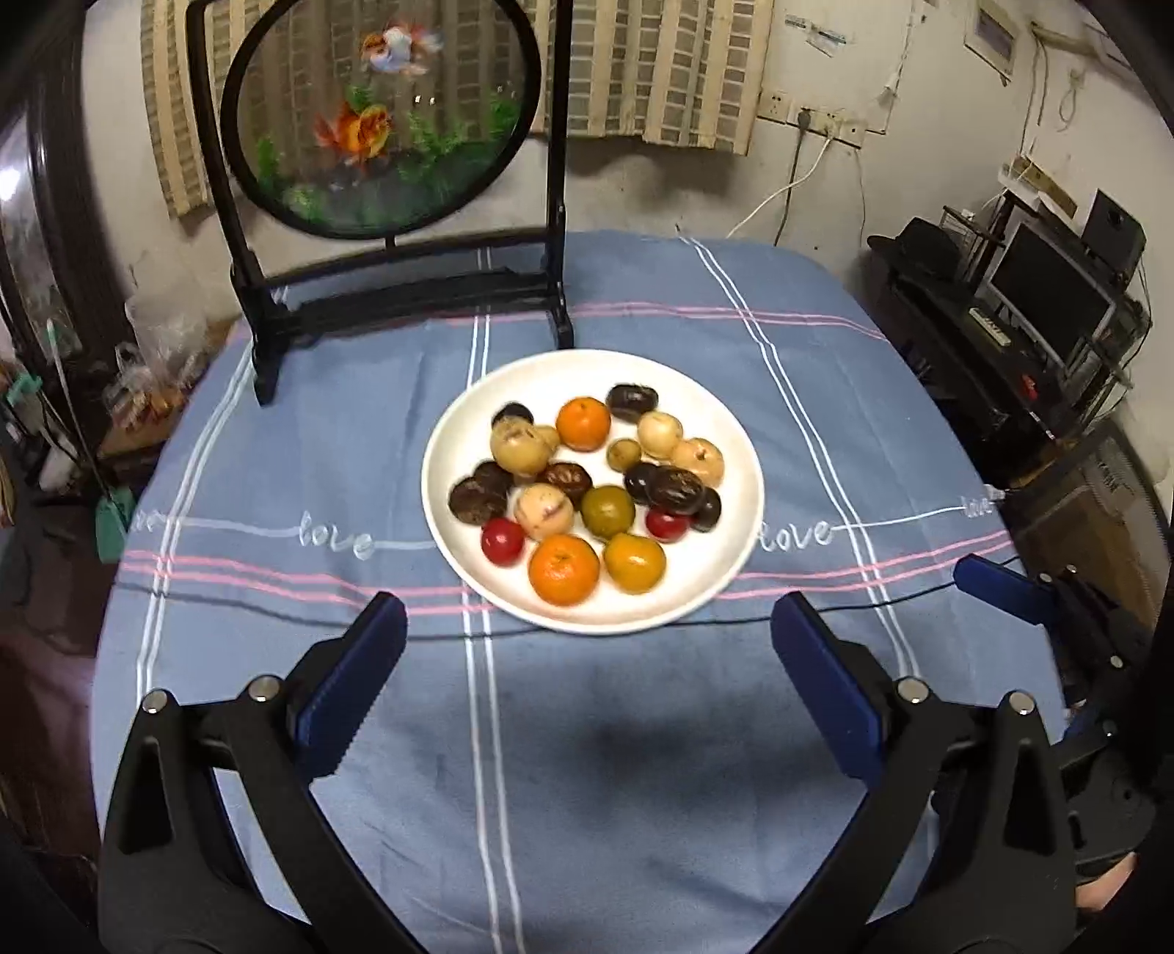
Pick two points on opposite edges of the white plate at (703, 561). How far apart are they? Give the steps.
Actual size ≈ 25.3 cm
Edge pixels: (421, 475), (763, 507)
Apparent size = √((763 - 421)² + (507 - 475)²) = 343 px
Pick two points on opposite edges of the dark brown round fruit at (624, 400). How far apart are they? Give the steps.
Actual size ≈ 4.1 cm
Edge pixels: (607, 397), (655, 408)
Apparent size = √((655 - 607)² + (408 - 397)²) = 49 px
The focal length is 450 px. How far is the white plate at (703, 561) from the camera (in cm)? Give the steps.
Depth = focal length · actual size / apparent size = 450 · 25.3 / 343 = 33.2 cm
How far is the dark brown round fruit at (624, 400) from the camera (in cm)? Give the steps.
Depth = focal length · actual size / apparent size = 450 · 4.1 / 49 = 37.7 cm
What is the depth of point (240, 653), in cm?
23.8
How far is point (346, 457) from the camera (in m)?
0.356
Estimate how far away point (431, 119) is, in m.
0.298
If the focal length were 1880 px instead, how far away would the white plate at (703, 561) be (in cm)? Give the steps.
Depth = focal length · actual size / apparent size = 1880 · 25.3 / 343 = 138.7 cm
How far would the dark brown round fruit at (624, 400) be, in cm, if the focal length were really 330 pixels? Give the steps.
Depth = focal length · actual size / apparent size = 330 · 4.1 / 49 = 27.6 cm
